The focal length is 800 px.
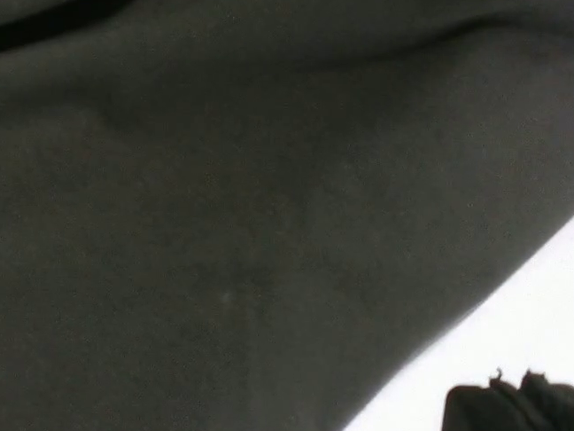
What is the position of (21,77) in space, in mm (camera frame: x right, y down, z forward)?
(-83, -44, 247)

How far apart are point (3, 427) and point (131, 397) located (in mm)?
38

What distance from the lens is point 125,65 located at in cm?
25.4

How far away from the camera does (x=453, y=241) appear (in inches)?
10.09

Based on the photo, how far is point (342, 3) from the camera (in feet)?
0.880

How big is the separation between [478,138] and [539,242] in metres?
0.038

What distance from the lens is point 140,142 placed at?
0.251 m

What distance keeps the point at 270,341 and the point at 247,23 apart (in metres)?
0.103

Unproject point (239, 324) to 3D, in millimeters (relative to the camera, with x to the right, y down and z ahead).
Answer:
(-14, 33, 241)

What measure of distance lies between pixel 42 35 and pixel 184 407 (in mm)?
125

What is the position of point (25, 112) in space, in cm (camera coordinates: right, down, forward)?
(-8.2, -3.2, 24.5)

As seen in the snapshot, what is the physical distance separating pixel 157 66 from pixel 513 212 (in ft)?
0.402

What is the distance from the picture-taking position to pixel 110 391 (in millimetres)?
232

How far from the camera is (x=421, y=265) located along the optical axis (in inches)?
9.98

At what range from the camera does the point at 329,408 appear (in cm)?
24.4

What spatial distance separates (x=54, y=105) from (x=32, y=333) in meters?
0.072

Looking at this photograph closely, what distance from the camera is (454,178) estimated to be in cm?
25.9

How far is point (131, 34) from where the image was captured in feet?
0.840
